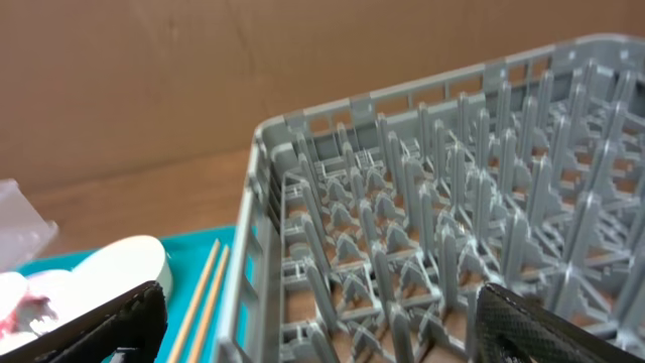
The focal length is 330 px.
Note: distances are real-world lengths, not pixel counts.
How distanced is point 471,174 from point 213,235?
33.1 centimetres

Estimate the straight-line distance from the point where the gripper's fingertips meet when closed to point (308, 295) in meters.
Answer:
0.26

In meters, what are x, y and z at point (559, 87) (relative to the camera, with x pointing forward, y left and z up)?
(0.461, -0.342, 0.131)

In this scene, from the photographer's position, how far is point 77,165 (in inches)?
27.25

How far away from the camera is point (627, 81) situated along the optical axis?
40.7 cm

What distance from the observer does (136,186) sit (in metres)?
0.64

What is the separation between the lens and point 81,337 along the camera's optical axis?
6.3 cm

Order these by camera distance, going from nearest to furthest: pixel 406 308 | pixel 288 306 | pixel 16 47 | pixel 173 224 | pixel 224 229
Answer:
pixel 406 308 → pixel 288 306 → pixel 224 229 → pixel 173 224 → pixel 16 47

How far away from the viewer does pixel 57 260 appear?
0.47 m

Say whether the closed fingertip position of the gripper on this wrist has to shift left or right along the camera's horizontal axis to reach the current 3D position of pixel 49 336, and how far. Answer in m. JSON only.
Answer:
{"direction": "left", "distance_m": 0.052}

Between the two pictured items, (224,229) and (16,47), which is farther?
(16,47)

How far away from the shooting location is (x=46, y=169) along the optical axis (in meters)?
0.70

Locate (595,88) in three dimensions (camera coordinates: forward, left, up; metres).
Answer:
(0.447, -0.380, 0.126)

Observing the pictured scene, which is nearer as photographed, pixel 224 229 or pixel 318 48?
pixel 224 229

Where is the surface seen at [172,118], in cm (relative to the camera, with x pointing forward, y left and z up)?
(63.1, 28.4, 11.8)

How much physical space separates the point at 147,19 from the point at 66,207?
0.40 m

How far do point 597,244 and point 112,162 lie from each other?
31.42 inches

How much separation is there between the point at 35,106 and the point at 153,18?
0.31 metres

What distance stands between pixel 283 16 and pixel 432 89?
26.8cm

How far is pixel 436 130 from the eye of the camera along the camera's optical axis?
1.238ft

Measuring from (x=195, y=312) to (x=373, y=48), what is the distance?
48.0 centimetres

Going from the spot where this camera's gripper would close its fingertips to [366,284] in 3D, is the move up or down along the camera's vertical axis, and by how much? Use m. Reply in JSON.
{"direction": "down", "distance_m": 0.067}

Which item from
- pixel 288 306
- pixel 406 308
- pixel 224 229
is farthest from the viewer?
pixel 224 229

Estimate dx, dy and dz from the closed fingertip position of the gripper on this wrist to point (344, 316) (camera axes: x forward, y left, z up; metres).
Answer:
(0.197, -0.022, -0.087)

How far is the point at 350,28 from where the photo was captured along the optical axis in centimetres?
54.3

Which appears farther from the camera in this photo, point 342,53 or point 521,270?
point 342,53

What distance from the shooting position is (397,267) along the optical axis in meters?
0.32
